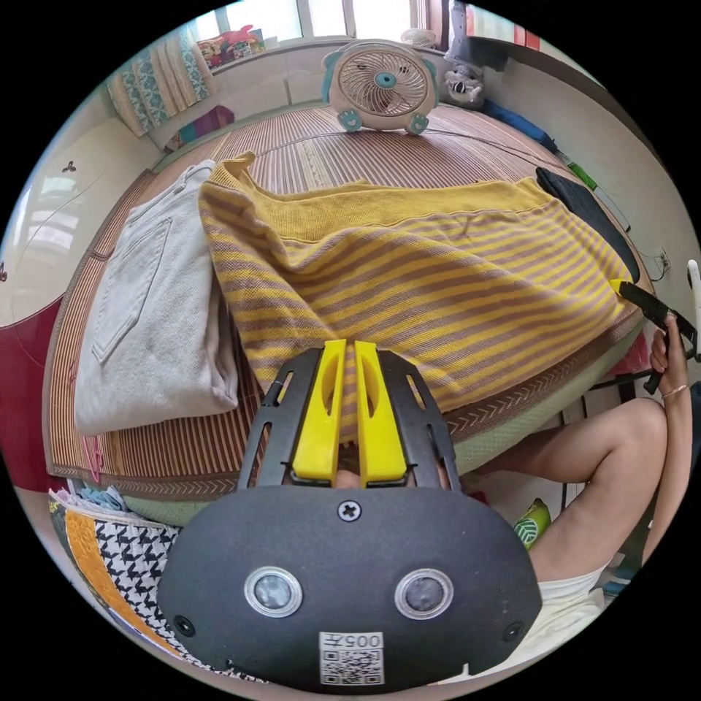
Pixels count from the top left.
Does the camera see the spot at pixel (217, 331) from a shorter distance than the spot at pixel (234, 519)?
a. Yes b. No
b. No
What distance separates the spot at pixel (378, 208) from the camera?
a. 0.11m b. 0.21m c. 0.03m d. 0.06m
b. 0.21m
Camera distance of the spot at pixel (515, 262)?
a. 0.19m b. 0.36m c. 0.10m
a. 0.19m
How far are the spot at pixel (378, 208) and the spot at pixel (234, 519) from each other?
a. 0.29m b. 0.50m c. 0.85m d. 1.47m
a. 0.29m
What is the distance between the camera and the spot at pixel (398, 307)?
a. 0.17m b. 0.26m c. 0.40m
a. 0.17m
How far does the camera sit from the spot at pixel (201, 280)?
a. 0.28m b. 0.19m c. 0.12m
c. 0.12m
